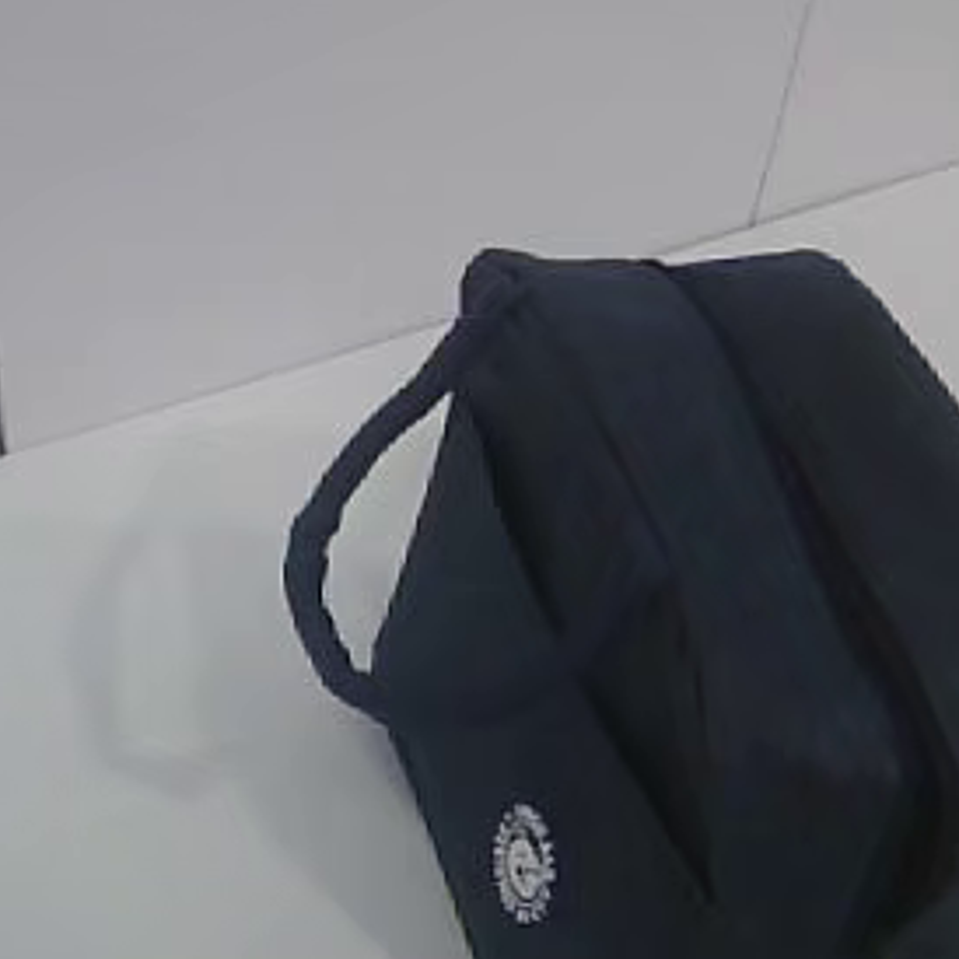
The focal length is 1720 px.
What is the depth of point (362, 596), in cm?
66.3
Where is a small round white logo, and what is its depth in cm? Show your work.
Pixel: (526, 866)
Edge pixels: (523, 806), (523, 925)
Apparent size = 925 − 806 = 119 px
Real size ≈ 3.6 cm
Depth = focal length × real size ÷ apparent size = 1720 × 3.6 ÷ 119 = 52.0 cm
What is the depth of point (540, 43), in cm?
71.3
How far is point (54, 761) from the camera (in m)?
0.596
